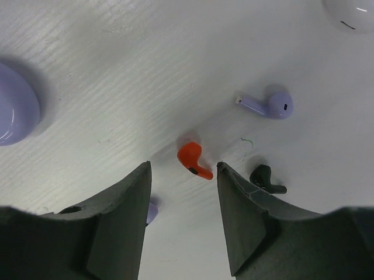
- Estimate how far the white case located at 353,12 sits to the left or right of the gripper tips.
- 7.8 cm right.
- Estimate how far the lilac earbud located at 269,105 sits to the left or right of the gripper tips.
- 5.0 cm right.
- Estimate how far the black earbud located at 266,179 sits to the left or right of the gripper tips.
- 5.4 cm right.
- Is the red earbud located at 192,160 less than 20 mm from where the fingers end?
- Yes.
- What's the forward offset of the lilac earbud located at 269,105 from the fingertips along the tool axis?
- About 1.8 cm.
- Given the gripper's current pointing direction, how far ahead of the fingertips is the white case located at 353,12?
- About 3.0 cm.
